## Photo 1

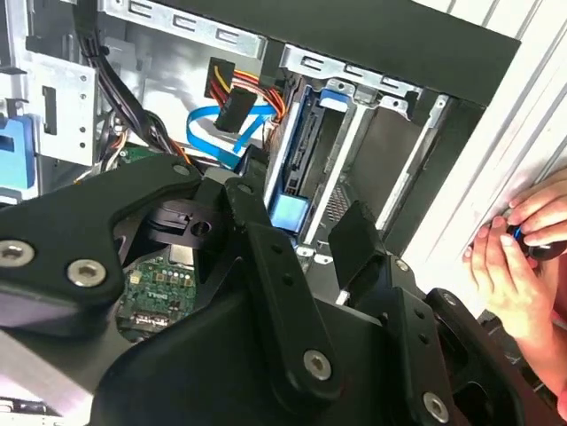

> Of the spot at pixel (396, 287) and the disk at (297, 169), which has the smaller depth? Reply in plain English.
In the depth comparison of the spot at pixel (396, 287) and the disk at (297, 169), the closer one is the spot at pixel (396, 287).
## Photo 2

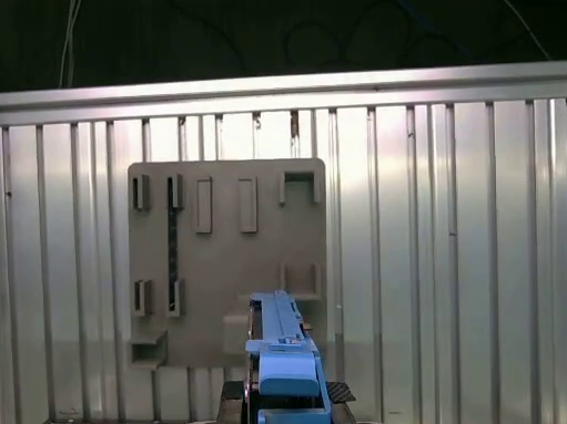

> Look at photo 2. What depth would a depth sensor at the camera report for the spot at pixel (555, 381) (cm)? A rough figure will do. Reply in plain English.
In camera coordinates, the spot at pixel (555, 381) has a depth of 45 cm.
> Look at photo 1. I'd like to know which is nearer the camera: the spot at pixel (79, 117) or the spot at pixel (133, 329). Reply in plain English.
Weighing the spot at pixel (79, 117) against the spot at pixel (133, 329) for camera distance, the nearer is the spot at pixel (79, 117).
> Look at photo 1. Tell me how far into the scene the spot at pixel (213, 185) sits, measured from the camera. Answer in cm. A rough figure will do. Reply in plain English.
The distance from the camera to the spot at pixel (213, 185) comes out to 12 cm.
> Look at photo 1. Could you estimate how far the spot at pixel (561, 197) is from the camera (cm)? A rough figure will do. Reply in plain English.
The spot at pixel (561, 197) sits 38 cm from the camera.
